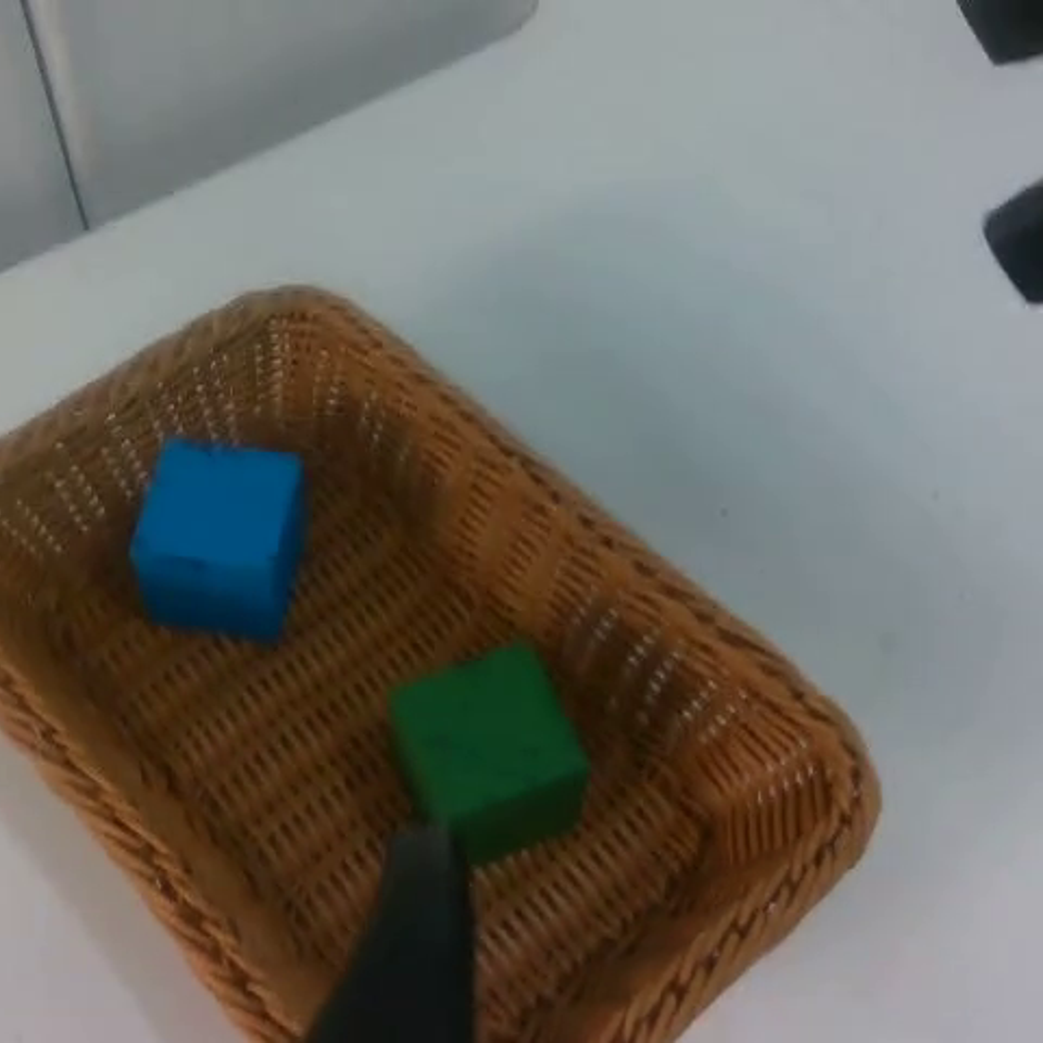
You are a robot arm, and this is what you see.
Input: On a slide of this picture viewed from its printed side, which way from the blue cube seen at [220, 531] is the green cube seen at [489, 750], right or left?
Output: Right.
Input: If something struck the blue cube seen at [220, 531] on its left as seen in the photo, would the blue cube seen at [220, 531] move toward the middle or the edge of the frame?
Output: The middle.
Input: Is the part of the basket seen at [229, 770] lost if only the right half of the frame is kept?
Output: Yes.
